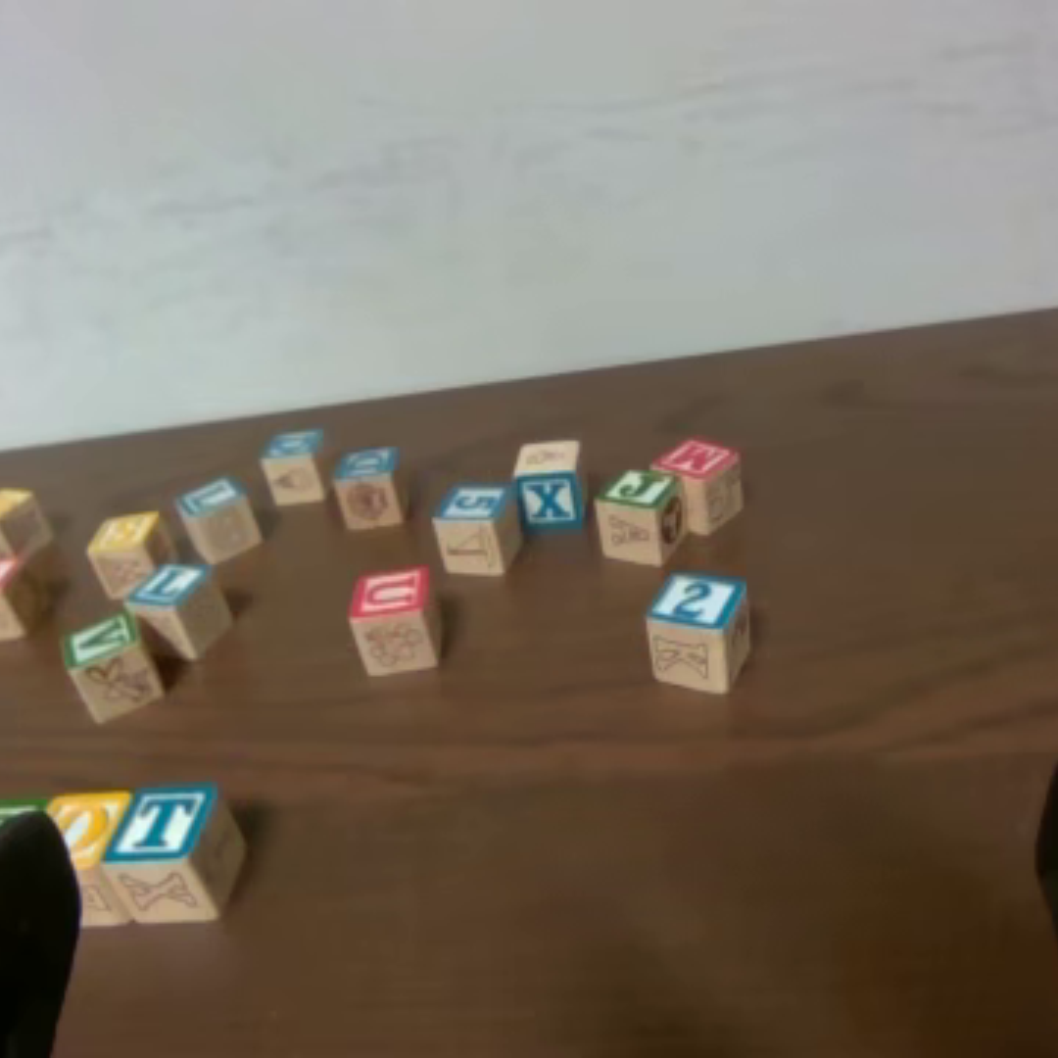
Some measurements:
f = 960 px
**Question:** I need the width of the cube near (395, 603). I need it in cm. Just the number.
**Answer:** 3.5

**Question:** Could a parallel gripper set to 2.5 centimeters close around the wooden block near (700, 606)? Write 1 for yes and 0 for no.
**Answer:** 0

